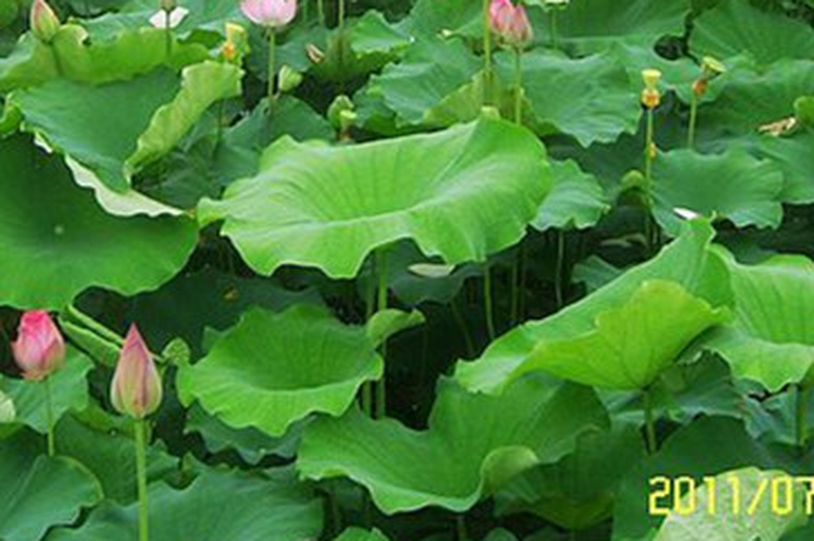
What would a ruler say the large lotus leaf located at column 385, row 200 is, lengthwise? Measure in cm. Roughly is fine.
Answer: Around 58 centimetres.
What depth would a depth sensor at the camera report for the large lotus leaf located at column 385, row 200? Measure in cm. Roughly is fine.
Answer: Around 344 centimetres.
